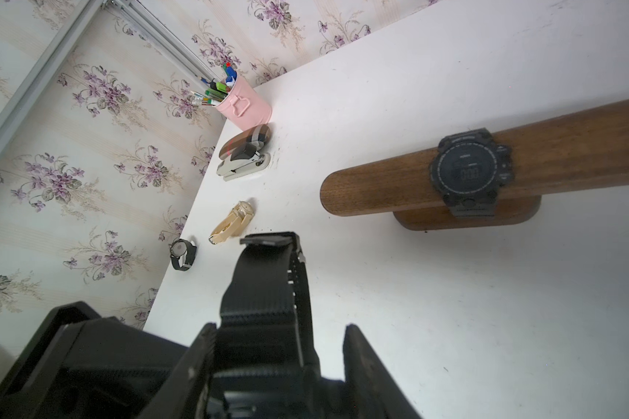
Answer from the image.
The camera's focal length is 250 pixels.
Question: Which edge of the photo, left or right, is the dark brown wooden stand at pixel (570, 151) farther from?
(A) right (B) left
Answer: (B) left

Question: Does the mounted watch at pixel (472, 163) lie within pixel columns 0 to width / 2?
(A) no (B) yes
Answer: (A) no

